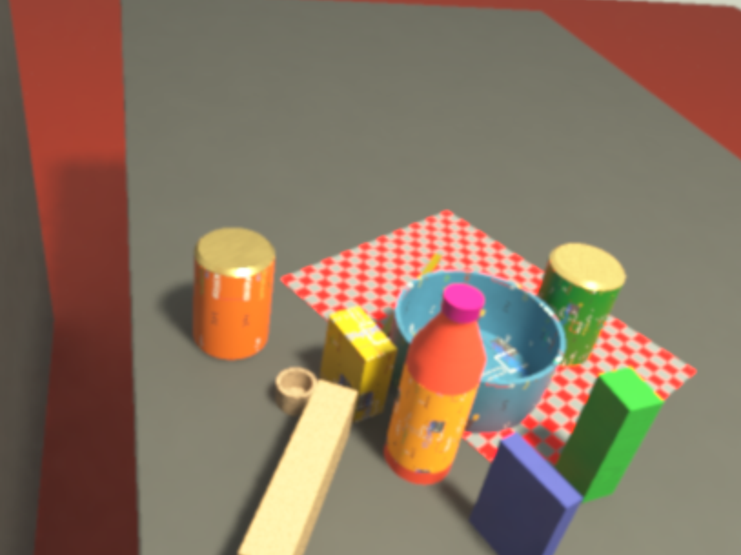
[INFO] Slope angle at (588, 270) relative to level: 0 degrees
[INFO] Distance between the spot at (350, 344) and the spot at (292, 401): 0.075 meters
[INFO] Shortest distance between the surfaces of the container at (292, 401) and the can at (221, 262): 0.049 meters
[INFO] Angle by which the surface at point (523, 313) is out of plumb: 2 degrees
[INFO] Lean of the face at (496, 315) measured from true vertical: 5 degrees
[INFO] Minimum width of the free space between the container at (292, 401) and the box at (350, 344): 0.018 meters
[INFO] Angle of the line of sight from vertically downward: 53 degrees
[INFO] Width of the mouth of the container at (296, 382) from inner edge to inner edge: 0.030 meters
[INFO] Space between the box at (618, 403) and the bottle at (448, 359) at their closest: 0.093 meters
